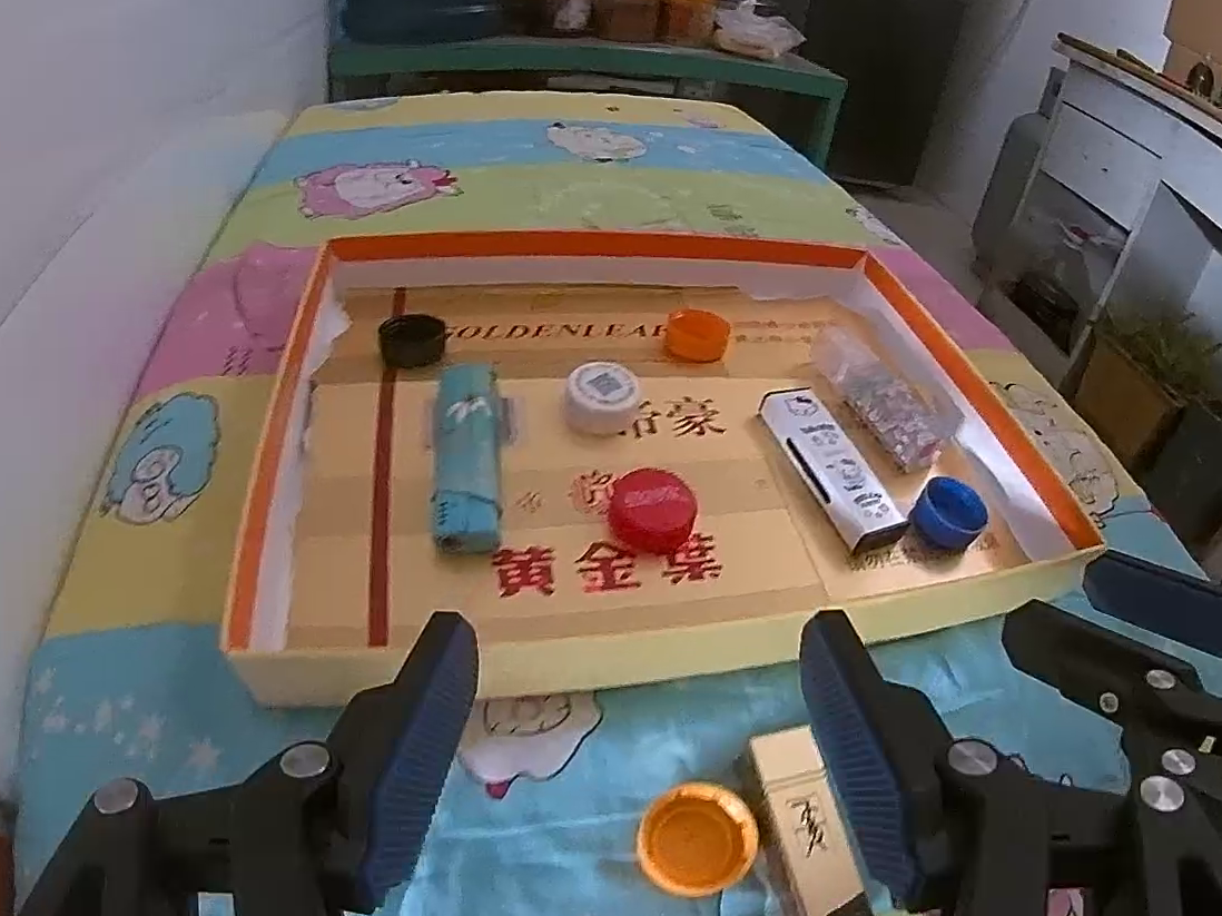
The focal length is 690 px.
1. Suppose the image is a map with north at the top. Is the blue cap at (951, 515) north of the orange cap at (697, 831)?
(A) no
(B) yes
B
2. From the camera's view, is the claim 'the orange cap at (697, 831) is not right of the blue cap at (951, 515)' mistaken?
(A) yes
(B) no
B
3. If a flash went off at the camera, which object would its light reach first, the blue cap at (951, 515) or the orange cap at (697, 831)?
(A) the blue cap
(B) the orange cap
B
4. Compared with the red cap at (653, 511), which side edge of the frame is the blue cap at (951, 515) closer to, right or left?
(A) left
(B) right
B
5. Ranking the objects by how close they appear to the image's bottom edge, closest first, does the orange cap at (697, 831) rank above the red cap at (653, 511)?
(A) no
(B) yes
B
